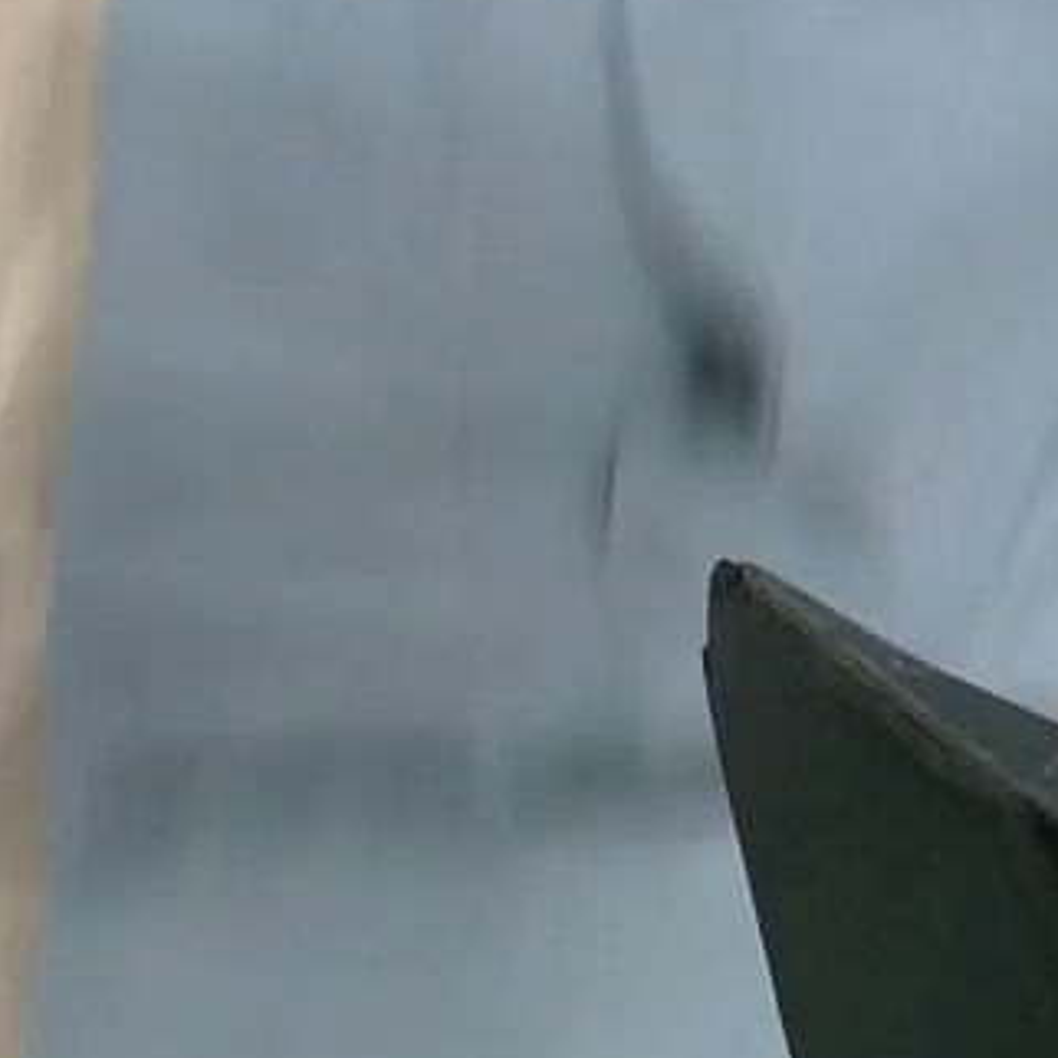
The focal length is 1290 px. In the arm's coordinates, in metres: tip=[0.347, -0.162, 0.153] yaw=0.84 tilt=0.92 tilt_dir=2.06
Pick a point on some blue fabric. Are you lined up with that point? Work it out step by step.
Blue fabric: at (691, 126)
Going straight down, the gripper lands at: (95, 489)
Error right in the picture ~ 0.149 m
Error up in the picture ~ 0.089 m
Picture right, in the arm's axes = (cos(yaw), sin(yaw)) = (cos(0.84), sin(0.84)) = (0.667, 0.745)
Picture up, in the arm's axes = (-sin(yaw), cos(yaw)) = (-0.745, 0.667)
Move = error right * picture right + error up * picture up = 0.149 * (0.667, 0.745) + 0.089 * (-0.745, 0.667) = (0.033, 0.170) m
Goal = tip + move = (0.347, -0.162) + (0.033, 0.170) = (0.380, 0.008) m
Length of the move = sqrt(0.033**2 + 0.170**2) = 0.173 m
Lined up (within 0.02 m)? 0.173 >= 0.02, so no
